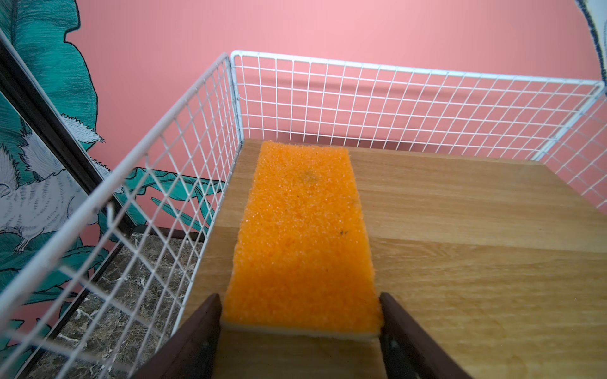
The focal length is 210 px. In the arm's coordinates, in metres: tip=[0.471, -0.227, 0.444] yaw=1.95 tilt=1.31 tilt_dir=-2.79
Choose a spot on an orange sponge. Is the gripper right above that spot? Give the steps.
Orange sponge: at (302, 230)
Going straight down, the gripper lands at: (295, 306)
Gap right in the image ≈ 0.003 m
Gap up in the image ≈ 0.031 m
Image right, in the arm's axes = (cos(yaw), sin(yaw)) = (cos(1.95), sin(1.95)) = (-0.370, 0.929)
Image up, in the arm's axes = (-sin(yaw), cos(yaw)) = (-0.929, -0.370)
Move = gap right × image right + gap up × image up = 0.003 × (-0.370, 0.929) + 0.031 × (-0.929, -0.370) = (-0.030, -0.009) m
New position = tip + move = (0.471, -0.227) + (-0.030, -0.009) = (0.441, -0.236) m
Distance to move = √((-0.030)² + (-0.009)²) = 0.031 m
Lined up (within 0.02 m)? 0.031 ≥ 0.02, so no
